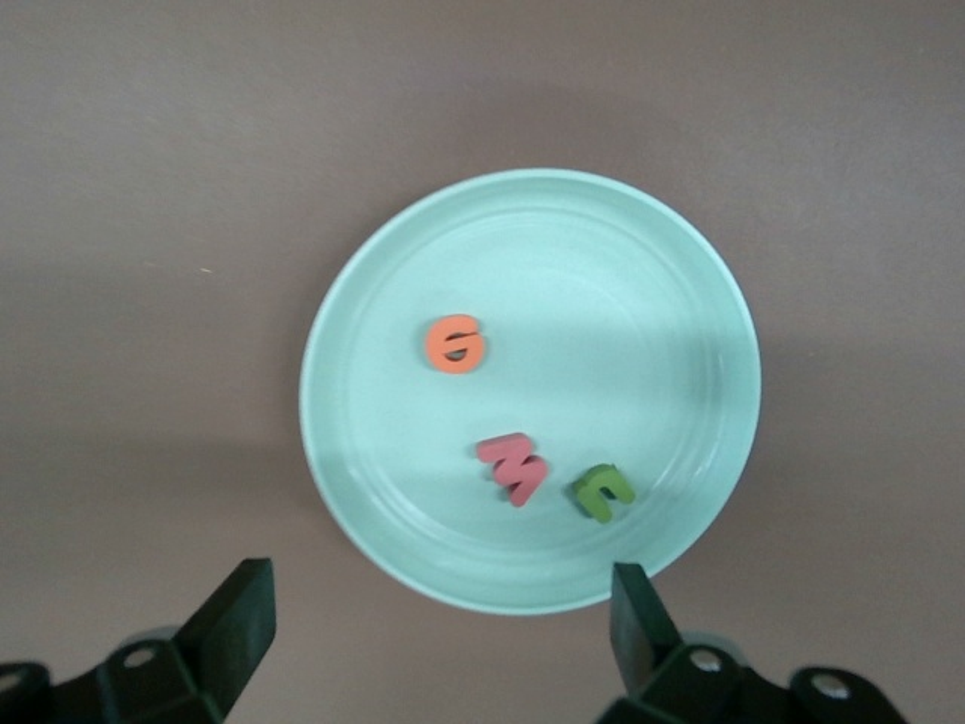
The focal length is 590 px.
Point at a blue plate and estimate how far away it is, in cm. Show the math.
Pixel: (621, 361)
Edge pixels: (323, 497), (735, 285)
Span in the image = sqrt((735 - 323)^2 + (497 - 285)^2) = 463 px
True span: about 19.7 cm
Distance from the camera = focal length * true span / span in the image = 590 * 19.7 / 463 = 25.1 cm
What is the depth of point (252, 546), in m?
0.282
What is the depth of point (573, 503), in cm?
28.3
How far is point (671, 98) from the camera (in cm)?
25.1
